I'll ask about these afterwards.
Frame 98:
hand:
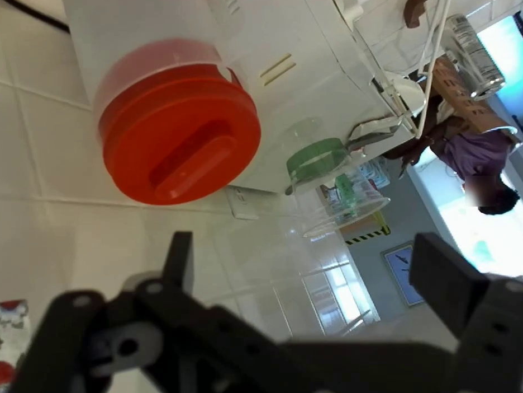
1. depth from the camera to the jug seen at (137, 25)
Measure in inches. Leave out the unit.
11.4
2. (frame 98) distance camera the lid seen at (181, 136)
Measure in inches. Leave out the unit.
10.7
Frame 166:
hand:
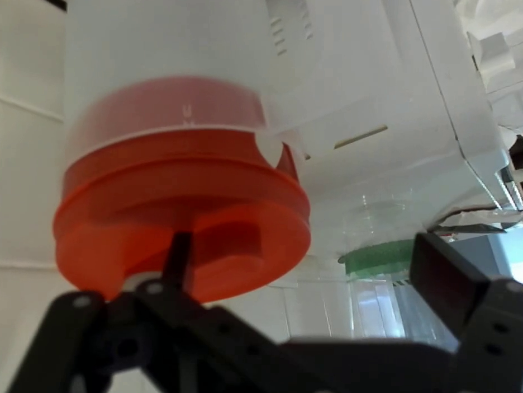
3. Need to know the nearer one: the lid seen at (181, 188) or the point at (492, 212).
lid seen at (181, 188)
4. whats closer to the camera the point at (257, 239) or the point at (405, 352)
point at (405, 352)
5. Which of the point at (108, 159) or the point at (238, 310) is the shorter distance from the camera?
point at (108, 159)
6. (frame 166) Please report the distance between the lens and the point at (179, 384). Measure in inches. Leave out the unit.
3.9
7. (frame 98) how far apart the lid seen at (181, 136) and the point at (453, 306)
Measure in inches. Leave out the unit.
7.6
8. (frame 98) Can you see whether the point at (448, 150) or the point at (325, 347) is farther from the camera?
point at (448, 150)
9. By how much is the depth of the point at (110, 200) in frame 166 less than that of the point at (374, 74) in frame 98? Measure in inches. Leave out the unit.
10.0
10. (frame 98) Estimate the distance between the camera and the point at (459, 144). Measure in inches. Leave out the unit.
112.6
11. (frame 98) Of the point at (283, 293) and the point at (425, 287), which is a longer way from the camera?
point at (283, 293)
